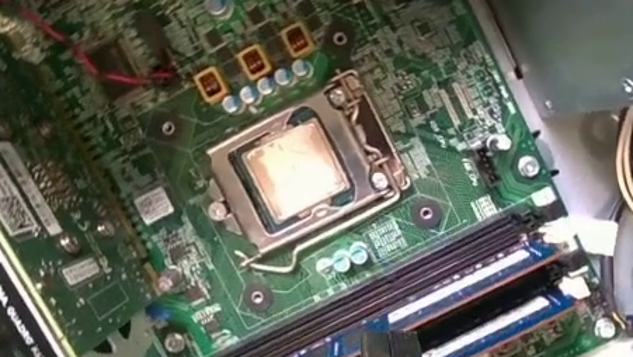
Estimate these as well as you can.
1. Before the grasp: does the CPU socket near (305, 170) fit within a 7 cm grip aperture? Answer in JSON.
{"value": true}
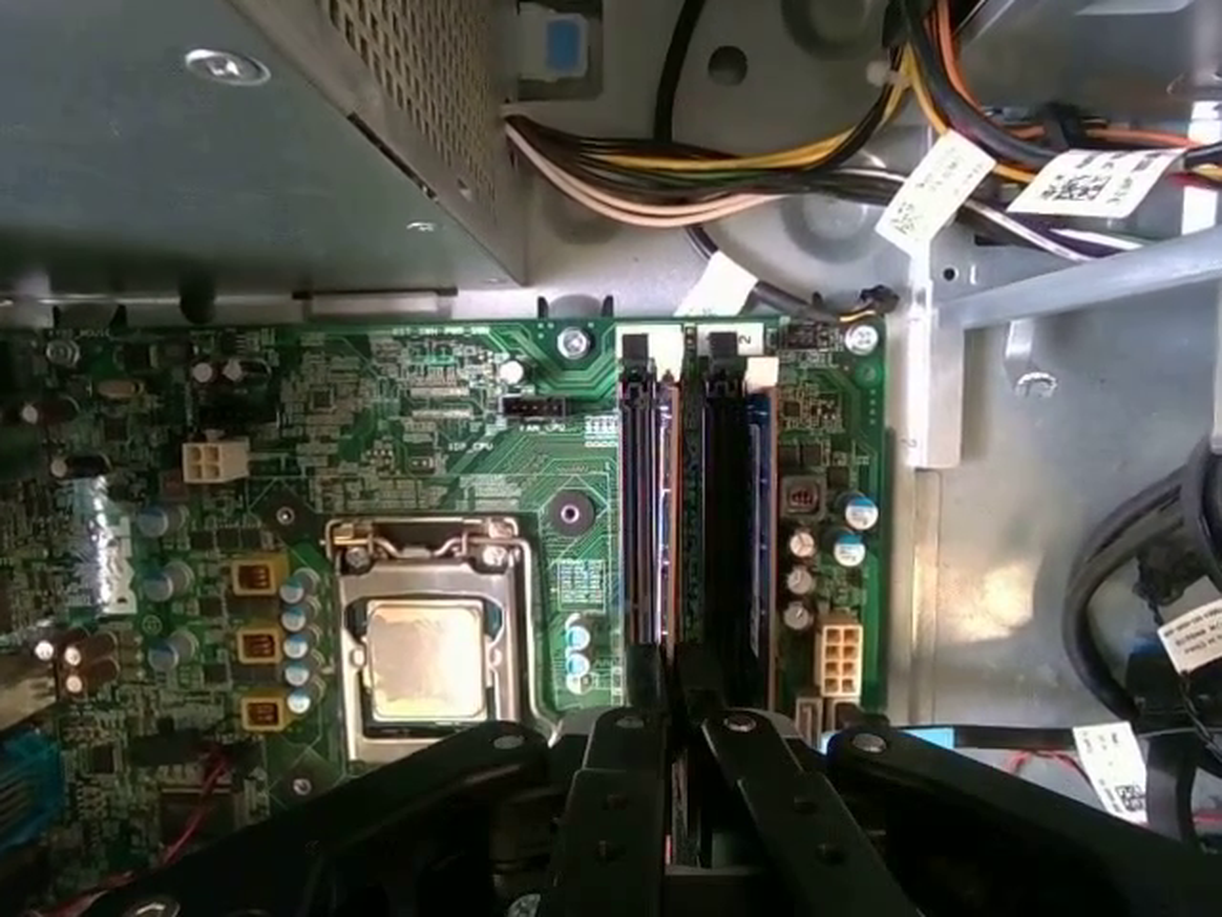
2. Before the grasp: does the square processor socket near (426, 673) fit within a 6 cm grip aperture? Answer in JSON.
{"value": true}
